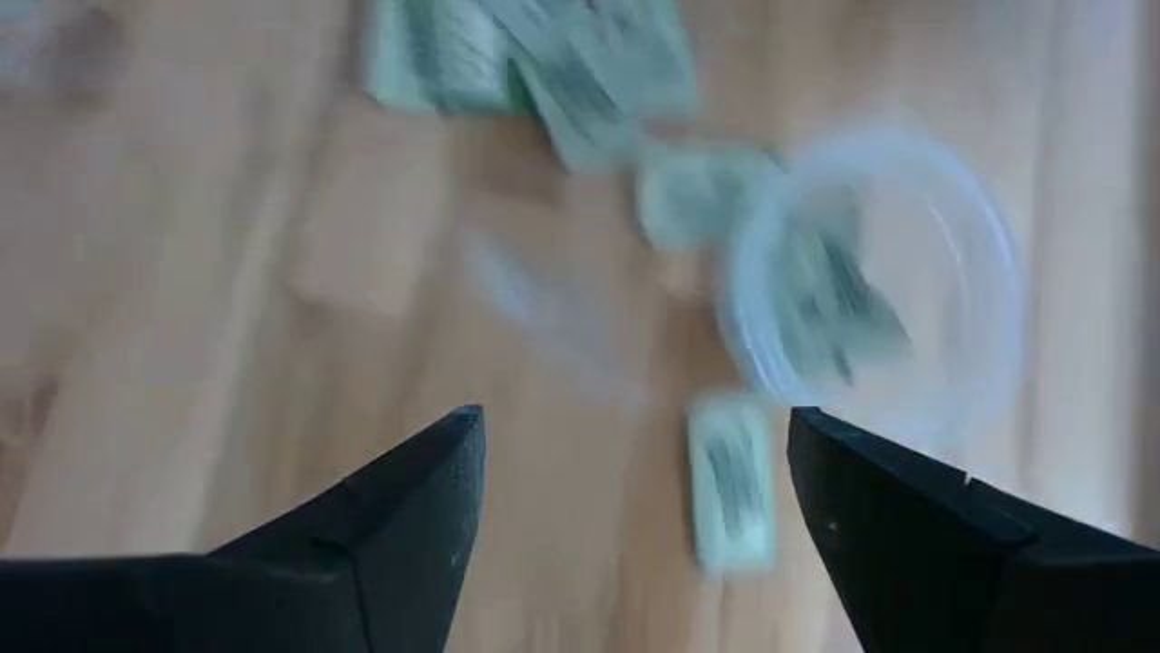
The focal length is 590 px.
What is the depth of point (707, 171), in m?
0.230
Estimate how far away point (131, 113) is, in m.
0.179
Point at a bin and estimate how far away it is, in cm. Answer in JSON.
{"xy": [876, 289], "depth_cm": 24.8}
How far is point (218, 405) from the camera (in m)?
0.178
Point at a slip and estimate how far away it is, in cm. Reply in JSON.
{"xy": [736, 481], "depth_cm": 22.1}
